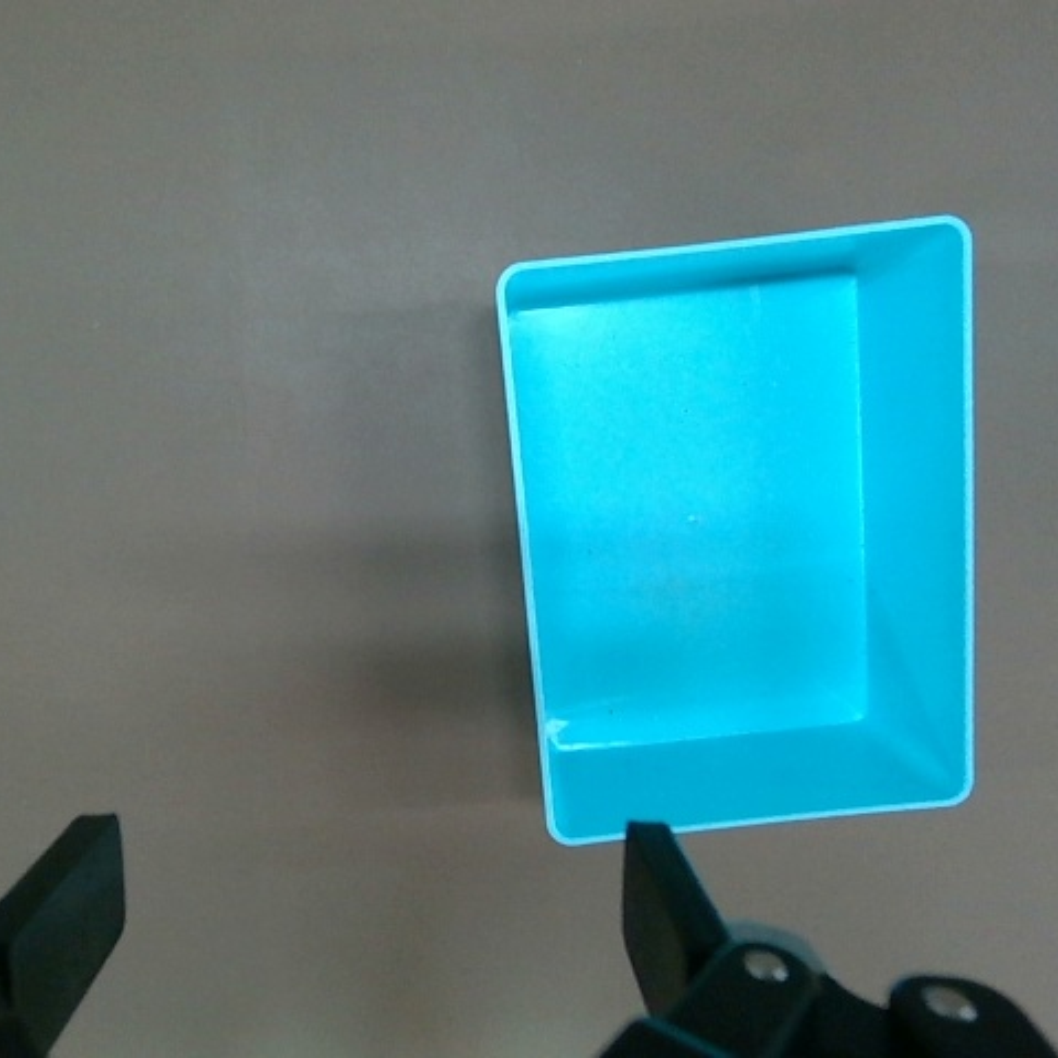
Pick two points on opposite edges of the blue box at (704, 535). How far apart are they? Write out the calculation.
Real size ≈ 25.3 cm
Opposite edges: (523, 553), (971, 509)
Apparent size = √((971 − 523)² + (553 − 509)²) = 450 px
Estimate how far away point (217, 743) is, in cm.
57.8
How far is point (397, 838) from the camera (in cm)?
58.9
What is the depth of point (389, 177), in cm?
51.7
